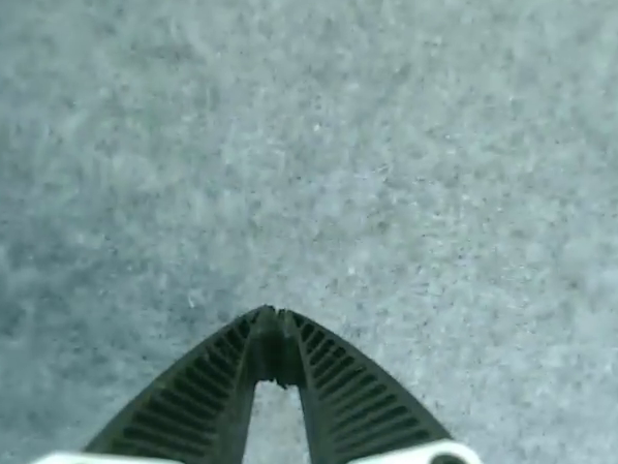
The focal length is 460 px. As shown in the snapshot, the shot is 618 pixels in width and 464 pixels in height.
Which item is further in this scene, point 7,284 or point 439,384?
point 439,384

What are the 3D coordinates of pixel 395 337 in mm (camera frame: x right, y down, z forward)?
(28, 34, 152)

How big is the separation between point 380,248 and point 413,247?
1.2cm

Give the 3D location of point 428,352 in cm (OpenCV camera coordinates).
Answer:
(3.9, 4.0, 15.4)

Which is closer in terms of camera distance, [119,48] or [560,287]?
[119,48]

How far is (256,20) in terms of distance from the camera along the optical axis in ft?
0.489

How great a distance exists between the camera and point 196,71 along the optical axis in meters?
0.143

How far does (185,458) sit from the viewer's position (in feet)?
0.261

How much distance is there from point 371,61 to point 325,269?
72 mm

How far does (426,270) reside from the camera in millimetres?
156

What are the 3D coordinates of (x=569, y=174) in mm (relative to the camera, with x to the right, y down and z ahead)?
(97, -22, 173)

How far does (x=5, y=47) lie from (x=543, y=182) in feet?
0.585

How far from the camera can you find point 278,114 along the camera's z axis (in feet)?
0.486

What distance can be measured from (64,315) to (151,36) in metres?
0.085

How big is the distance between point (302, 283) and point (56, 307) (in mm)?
69

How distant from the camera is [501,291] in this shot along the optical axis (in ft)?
0.532

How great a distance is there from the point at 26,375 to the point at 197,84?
95 mm

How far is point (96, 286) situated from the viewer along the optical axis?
0.431ft

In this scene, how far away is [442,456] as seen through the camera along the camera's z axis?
7.5 cm

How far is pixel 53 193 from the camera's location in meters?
0.131

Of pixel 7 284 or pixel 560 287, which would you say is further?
pixel 560 287
